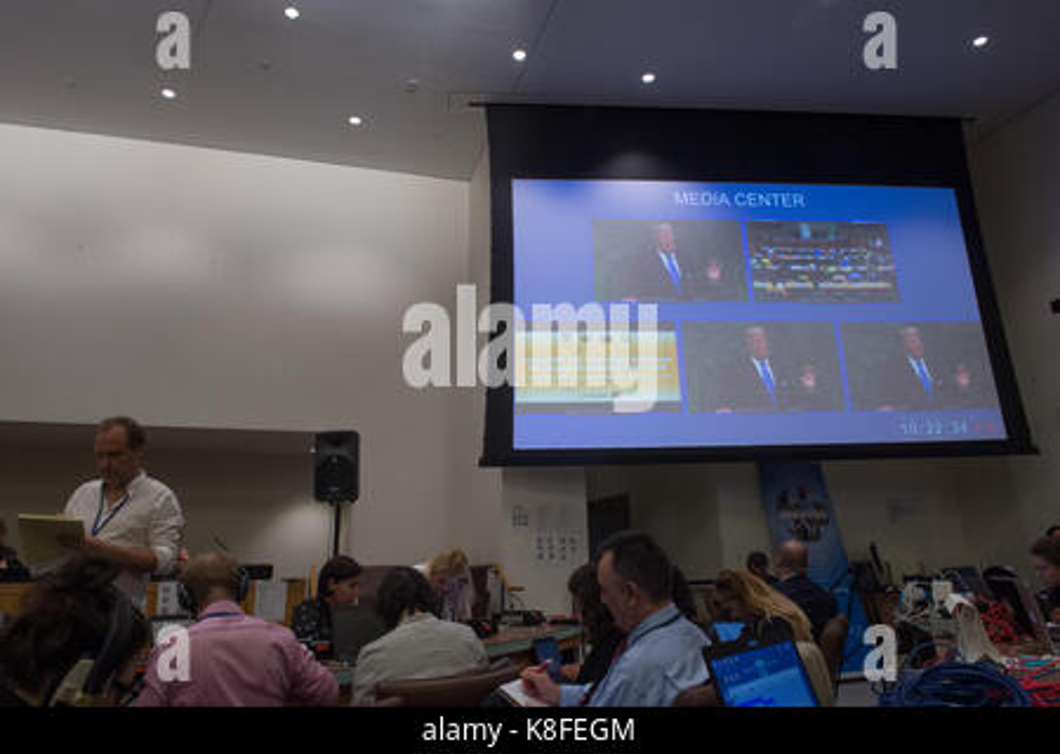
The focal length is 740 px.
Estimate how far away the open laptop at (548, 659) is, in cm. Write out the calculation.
Edge pixels: (545, 636), (556, 682)
Real size ≈ 16.1 cm
Apparent size = √((556 − 545)² + (682 − 636)²) = 47 px
Distance from the camera = focal length × real size ÷ apparent size = 740 × 16.1 ÷ 47 = 253.5 cm
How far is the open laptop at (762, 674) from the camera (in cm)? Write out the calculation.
Edge pixels: (712, 682), (807, 673)
Real size ≈ 15.0 cm
Apparent size = √((807 − 712)² + (682 − 673)²) = 95 px
Distance from the camera = focal length × real size ÷ apparent size = 740 × 15.0 ÷ 95 = 116.8 cm
